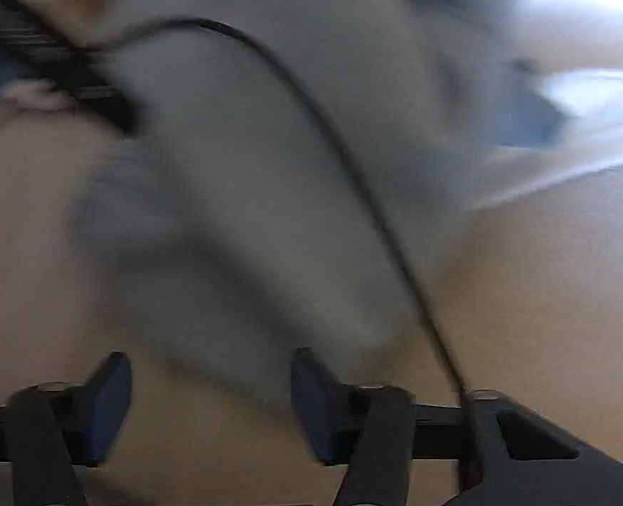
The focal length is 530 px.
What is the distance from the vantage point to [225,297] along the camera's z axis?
0.218m

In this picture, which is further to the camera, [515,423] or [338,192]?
[338,192]

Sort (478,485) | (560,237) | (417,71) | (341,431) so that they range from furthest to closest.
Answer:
(560,237)
(417,71)
(341,431)
(478,485)

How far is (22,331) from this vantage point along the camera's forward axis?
10.13 inches

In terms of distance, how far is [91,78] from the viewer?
0.160m

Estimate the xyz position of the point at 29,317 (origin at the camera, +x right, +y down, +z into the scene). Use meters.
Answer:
(-0.152, 0.037, 0.259)

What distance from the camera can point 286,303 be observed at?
0.204m

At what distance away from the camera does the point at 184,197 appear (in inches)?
8.46

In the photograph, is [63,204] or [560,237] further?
[63,204]

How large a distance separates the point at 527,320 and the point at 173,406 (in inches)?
6.26

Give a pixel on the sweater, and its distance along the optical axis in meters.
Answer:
(269, 170), 0.205 meters

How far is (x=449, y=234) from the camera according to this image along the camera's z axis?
0.185 meters

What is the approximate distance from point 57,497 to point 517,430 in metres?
0.071

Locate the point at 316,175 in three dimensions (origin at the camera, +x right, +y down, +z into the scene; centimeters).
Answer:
(0.2, -2.9, 19.8)

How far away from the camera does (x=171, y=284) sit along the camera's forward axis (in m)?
0.226

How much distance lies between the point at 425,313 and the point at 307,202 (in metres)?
0.064

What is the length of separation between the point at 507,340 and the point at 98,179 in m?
0.199

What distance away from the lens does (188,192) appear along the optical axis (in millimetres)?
213
